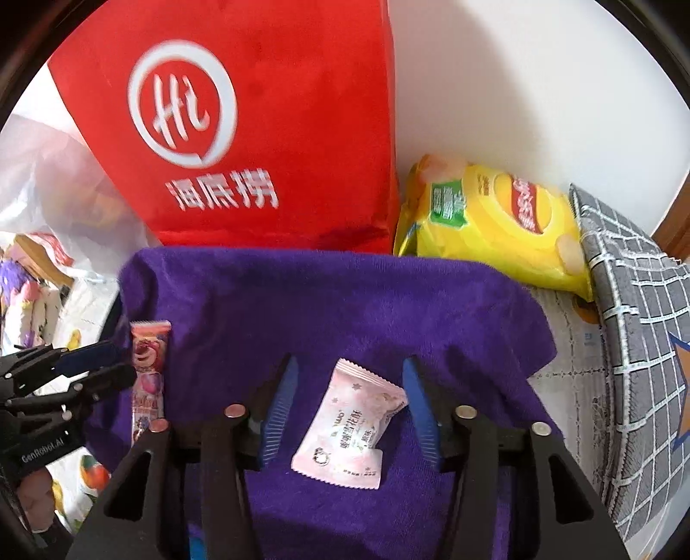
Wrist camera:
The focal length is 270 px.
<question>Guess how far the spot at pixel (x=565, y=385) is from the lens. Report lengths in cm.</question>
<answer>I'd estimate 14.2cm.</answer>
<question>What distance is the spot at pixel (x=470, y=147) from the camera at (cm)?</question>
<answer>The depth is 20.8cm.</answer>
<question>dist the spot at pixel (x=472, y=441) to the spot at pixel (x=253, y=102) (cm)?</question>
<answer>approx 15.4cm</answer>
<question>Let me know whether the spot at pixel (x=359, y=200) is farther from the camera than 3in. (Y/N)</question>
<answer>Y</answer>
